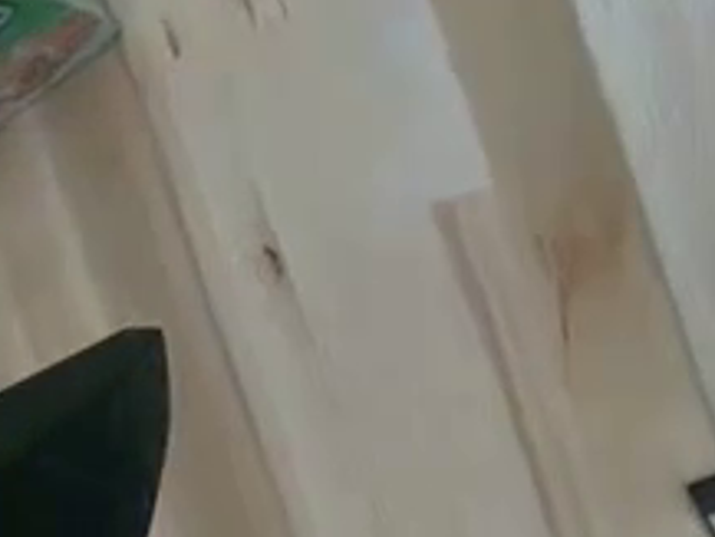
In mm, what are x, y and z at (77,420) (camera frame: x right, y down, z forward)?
(-22, 12, 87)

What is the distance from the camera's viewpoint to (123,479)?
9.7 cm

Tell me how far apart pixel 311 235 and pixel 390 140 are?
0.127 ft

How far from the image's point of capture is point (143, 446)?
0.101 metres

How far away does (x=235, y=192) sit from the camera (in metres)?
0.340

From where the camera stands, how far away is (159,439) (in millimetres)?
107

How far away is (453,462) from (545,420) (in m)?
0.032

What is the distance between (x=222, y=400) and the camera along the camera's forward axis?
1.131 ft

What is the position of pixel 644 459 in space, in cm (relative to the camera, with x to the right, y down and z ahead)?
(8.8, 5.8, 32.5)

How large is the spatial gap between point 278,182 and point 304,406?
0.071 metres

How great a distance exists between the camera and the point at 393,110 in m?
0.331

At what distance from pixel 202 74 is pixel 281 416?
0.363ft

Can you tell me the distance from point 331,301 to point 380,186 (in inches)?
1.54

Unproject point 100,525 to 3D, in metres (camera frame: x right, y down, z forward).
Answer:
(-0.021, 0.021, 0.093)

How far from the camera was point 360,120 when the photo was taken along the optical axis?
332mm

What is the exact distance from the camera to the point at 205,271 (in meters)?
0.343

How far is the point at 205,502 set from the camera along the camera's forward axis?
0.347m

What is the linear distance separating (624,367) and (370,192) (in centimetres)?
9.5
